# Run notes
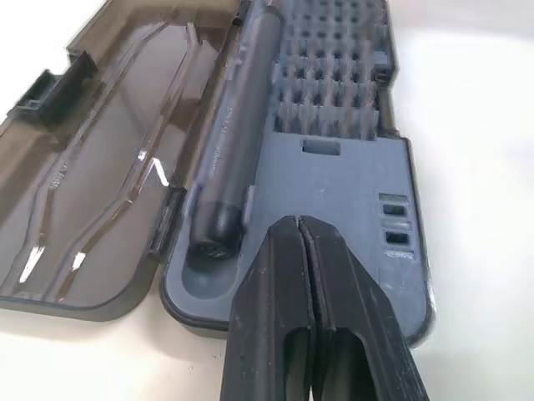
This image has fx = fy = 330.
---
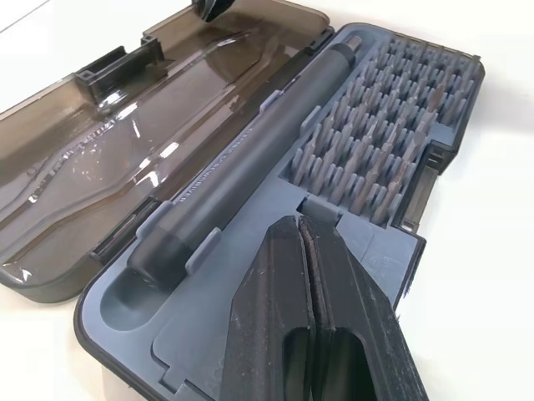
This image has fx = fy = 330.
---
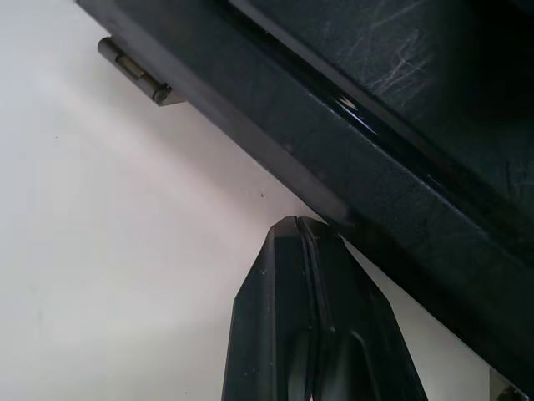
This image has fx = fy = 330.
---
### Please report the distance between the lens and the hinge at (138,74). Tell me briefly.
Close to 9.0 cm.

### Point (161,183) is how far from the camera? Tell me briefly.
About 10.5 cm from the camera.

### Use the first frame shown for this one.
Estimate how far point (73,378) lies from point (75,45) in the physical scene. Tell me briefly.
Close to 16.2 cm.

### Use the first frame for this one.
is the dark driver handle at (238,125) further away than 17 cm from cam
no

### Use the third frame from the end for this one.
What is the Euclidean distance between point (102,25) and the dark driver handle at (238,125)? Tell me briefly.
Around 13.4 cm, point to point.

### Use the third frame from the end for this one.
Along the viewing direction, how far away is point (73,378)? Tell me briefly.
Point (73,378) sits about 9.7 cm away.

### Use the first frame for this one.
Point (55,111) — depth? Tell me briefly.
Roughly 15.3 cm from the viewpoint.

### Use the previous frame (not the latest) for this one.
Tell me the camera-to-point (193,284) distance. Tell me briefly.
10.0 cm.

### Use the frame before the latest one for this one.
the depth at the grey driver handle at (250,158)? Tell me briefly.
The depth is 11.8 cm.

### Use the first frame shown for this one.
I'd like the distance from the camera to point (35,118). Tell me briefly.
The depth is 14.6 cm.

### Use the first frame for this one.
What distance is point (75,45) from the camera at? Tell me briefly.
Point (75,45) sits about 17.3 cm away.

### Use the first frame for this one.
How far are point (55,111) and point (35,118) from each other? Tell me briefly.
1.0 cm

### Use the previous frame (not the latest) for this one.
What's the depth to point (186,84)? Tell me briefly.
Somewhere near 17.6 cm.

